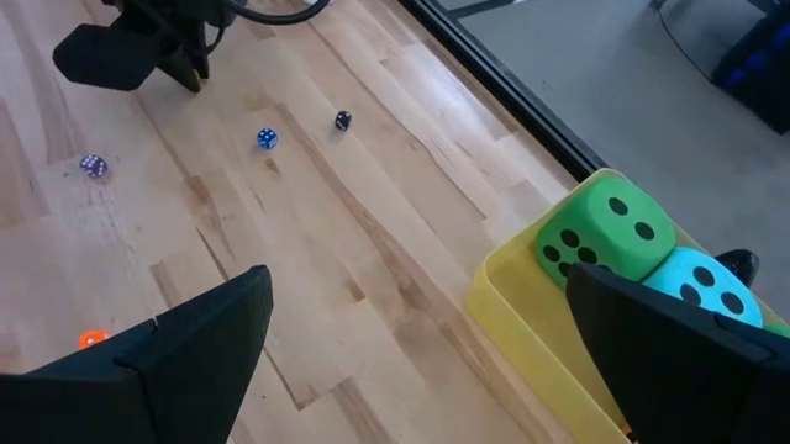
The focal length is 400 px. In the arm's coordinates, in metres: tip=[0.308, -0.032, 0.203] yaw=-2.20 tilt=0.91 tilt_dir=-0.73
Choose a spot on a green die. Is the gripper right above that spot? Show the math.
Green die: at (610, 230)
Spot straight below the gripper: (369, 398)
Error right in the picture ≈ 0.177 m
Error up in the picture ≈ 0.113 m
Picture right, in the arm's axes = (cos(yaw), sin(yaw)) = (cos(-2.20), sin(-2.20)) = (-0.589, -0.808)
Picture up, in the arm's axes = (-sin(yaw), cos(yaw)) = (0.808, -0.589)
Move = error right · picture right + error up · picture up = 0.177 · (-0.589, -0.808) + 0.113 · (0.808, -0.589) = (-0.013, -0.210) m
Target = tip + move = (0.308, -0.032) + (-0.013, -0.210) = (0.295, -0.242) m
Length of the move = √((-0.013)² + (-0.210)²) = 0.210 m
Lined up (within 0.02 m)? 0.210 ≥ 0.02, so no
